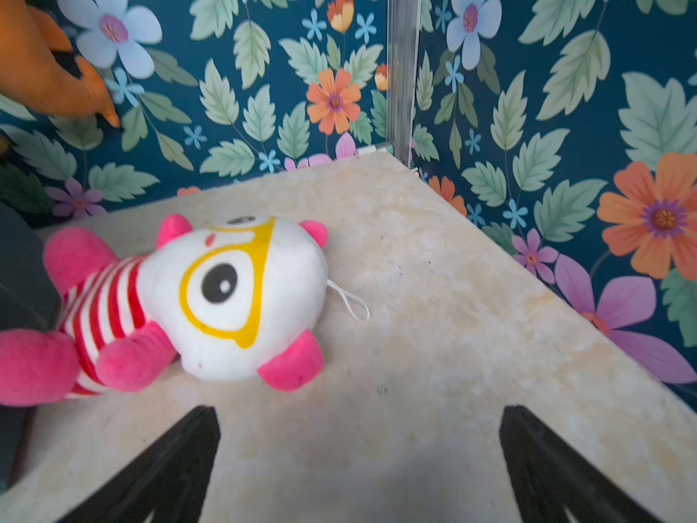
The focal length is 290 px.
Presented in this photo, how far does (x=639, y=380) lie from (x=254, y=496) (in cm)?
25.5

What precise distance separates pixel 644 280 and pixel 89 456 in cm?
40.9

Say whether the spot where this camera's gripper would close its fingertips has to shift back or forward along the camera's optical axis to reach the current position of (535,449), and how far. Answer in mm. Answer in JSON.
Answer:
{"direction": "back", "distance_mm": 19}

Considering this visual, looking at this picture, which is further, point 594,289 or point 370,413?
point 594,289

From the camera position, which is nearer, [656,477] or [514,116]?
[656,477]

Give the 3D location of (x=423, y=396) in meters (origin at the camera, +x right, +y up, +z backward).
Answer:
(0.050, -0.083, -0.195)

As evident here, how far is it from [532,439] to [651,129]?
9.62 inches

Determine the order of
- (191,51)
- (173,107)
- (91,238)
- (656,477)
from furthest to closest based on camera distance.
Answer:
(173,107) > (191,51) > (91,238) > (656,477)

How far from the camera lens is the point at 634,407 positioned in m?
0.184

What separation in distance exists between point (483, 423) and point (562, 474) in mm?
129

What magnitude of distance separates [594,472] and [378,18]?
48.0 centimetres

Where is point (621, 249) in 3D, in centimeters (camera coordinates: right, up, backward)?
(22.9, 1.0, -23.9)

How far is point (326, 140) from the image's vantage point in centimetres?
46.1

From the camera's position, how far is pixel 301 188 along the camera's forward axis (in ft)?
1.357

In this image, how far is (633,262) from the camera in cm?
23.4

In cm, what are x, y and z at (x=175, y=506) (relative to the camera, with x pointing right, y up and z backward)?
(-4.7, -6.2, -8.2)

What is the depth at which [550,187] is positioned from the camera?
0.278m

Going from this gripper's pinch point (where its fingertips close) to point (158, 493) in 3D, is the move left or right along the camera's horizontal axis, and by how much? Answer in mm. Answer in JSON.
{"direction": "left", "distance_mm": 49}

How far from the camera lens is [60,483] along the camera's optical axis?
174 millimetres

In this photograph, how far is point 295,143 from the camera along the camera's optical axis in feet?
1.476

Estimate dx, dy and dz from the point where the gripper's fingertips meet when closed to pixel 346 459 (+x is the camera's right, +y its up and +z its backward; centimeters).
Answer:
(-0.3, -5.9, -7.6)

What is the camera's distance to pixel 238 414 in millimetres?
194

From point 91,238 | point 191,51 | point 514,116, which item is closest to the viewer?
point 91,238

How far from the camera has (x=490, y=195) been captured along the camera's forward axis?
344 millimetres

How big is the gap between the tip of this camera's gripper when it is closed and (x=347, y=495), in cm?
9.5

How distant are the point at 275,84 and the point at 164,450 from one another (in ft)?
1.383

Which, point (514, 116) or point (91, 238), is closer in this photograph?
point (91, 238)
